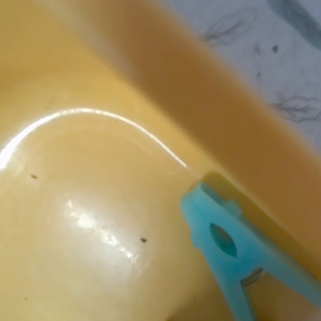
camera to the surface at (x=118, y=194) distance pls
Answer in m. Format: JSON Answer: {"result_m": 0.091}
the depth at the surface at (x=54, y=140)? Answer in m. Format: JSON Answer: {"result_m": 0.093}
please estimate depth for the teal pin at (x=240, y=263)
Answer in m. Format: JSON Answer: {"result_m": 0.073}
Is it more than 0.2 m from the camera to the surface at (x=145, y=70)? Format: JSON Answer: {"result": false}
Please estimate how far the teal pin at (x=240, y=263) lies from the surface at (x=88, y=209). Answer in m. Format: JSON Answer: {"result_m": 0.050}
